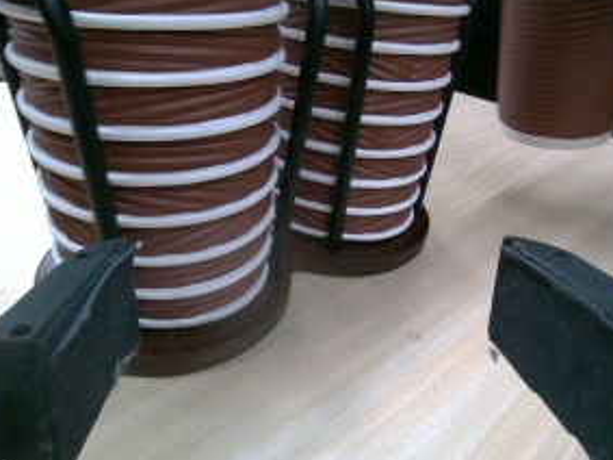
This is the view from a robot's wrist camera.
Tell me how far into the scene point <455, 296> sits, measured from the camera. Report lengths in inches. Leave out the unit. 8.9
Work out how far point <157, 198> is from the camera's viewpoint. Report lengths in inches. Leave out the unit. 5.4
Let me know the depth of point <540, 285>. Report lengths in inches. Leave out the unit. 3.4
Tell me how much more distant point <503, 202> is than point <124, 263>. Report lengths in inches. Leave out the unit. 8.9
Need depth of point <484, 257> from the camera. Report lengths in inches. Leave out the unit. 10.2
